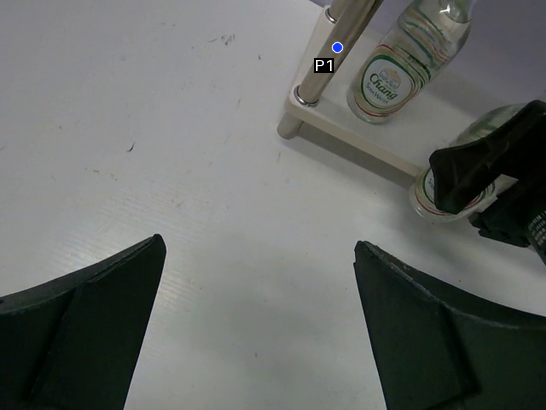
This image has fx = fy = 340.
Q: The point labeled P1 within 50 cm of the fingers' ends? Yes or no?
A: yes
